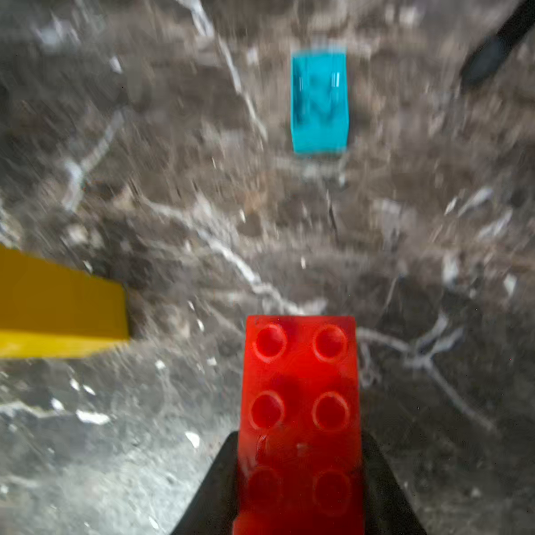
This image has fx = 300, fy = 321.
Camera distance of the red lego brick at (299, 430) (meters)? Approximately 0.075 meters.
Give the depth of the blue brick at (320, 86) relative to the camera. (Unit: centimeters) I'd estimate 17.2 centimeters.
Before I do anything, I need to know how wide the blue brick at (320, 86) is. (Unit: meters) Best guess: 0.032 meters.
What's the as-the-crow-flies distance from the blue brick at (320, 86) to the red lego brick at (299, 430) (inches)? Roughly 6.6 inches.
